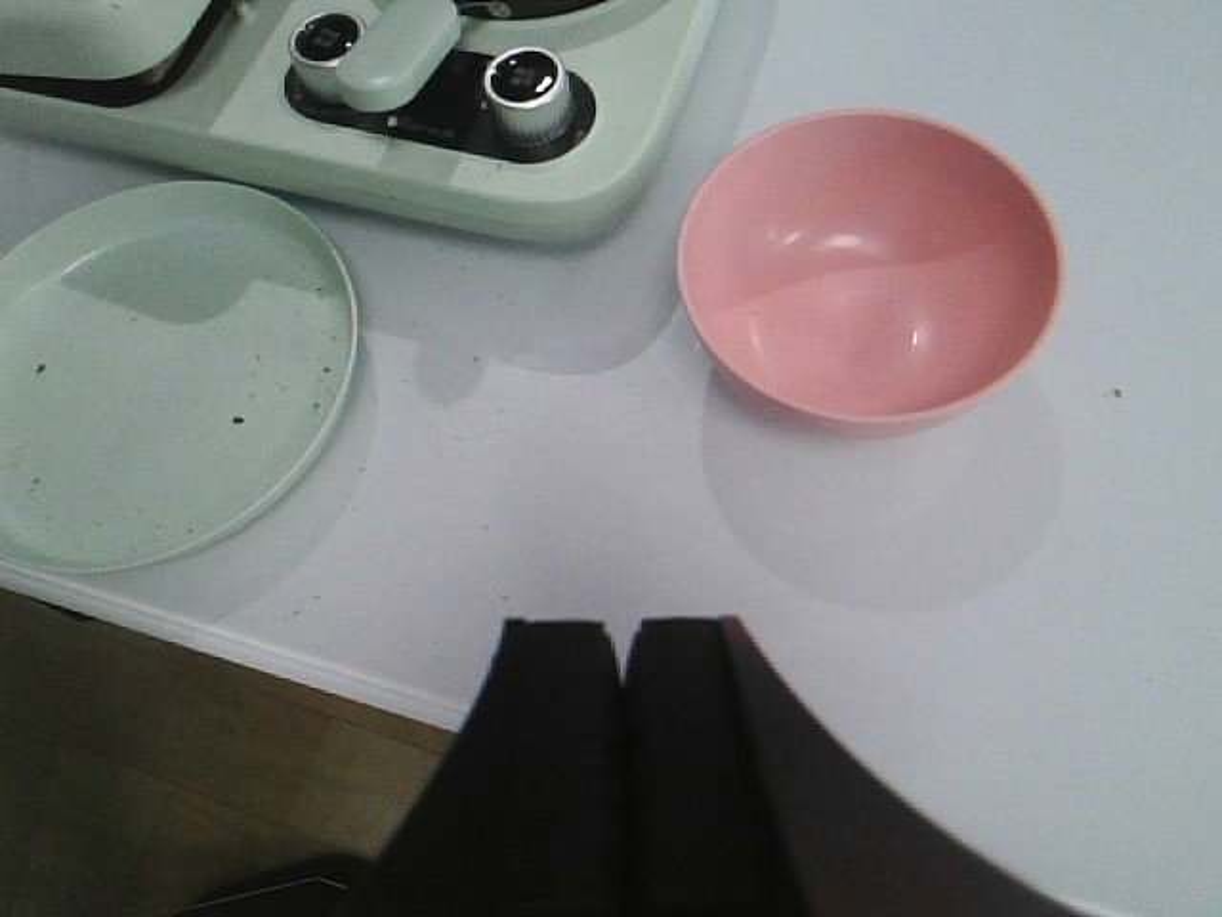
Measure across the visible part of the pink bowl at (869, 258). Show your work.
Real size ≈ 13.3 cm
Edge pixels: (678, 270), (1062, 270)
Size in pixels = 1062 − 678 = 384 px
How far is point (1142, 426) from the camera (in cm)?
36.3
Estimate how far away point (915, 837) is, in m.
0.074
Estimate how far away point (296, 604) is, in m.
0.362
